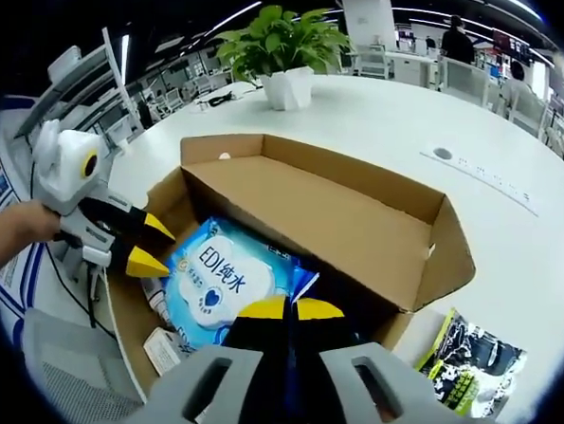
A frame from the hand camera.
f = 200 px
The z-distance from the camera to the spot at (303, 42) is 0.388 m.
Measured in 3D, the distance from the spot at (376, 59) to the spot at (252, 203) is 3.236 m.
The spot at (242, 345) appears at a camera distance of 0.063 m.
